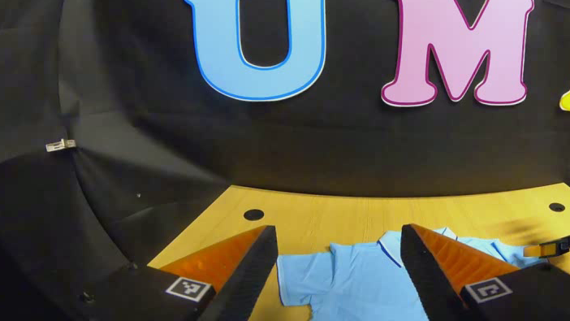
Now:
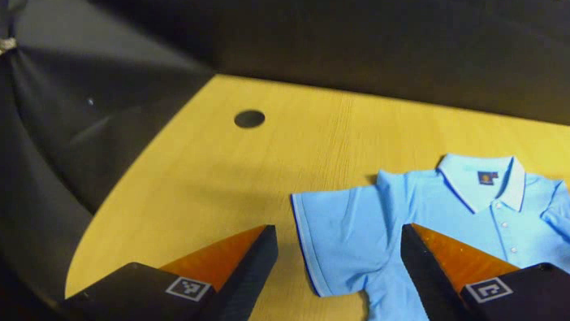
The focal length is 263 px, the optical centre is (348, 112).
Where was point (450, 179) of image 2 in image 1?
[385, 246]
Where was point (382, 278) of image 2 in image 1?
[322, 297]
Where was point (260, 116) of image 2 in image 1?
[261, 213]
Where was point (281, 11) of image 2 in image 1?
[265, 147]
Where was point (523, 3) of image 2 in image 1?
[425, 117]
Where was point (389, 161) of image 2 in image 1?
[345, 237]
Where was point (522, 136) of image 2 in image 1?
[467, 209]
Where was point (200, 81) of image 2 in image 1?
[220, 189]
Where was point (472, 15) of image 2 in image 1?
[387, 135]
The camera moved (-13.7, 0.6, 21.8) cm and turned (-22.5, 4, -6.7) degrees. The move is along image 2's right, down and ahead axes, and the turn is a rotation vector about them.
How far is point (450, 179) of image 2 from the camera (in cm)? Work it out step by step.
Match in image 1: (385, 246)
Lens distortion: too large to triangulate
Depth by eye ≈ 36.1 cm
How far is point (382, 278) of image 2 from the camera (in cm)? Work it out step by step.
Match in image 1: (322, 297)
Lens distortion: too large to triangulate
Depth by eye ≈ 21.8 cm
